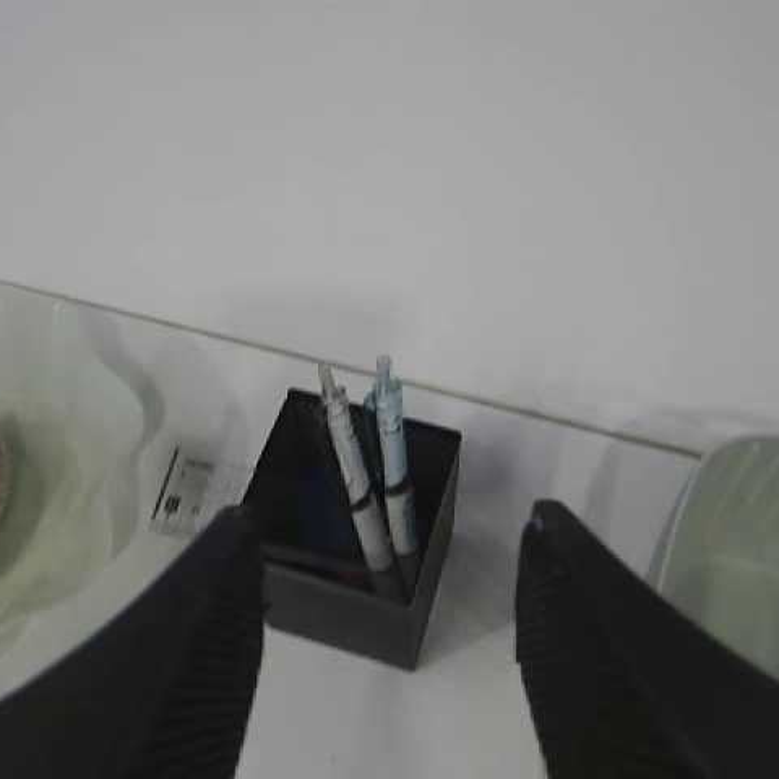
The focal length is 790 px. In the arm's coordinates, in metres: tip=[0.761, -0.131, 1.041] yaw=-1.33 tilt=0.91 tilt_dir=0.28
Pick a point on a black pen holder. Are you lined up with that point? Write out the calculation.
Black pen holder: at (357, 599)
Going straight down, the gripper lands at: (403, 690)
Gap right in the picture ≈ -0.015 m
Gap up in the picture ≈ 0.021 m
Picture right, in the arm's axes = (cos(yaw), sin(yaw)) = (cos(-1.33), sin(-1.33)) = (0.238, -0.971)
Picture up, in the arm's axes = (-sin(yaw), cos(yaw)) = (0.971, 0.238)
Move = gap right * picture right + gap up * picture up = -0.015 * (0.238, -0.971) + 0.021 * (0.971, 0.238) = (0.017, 0.020) m
Goal = tip + move = (0.761, -0.131) + (0.017, 0.020) = (0.778, -0.111) m
Length of the move = sqrt(0.017^2 + 0.020^2) = 0.026 m
Lined up (within 0.02 m)? 0.026 >= 0.02, so no
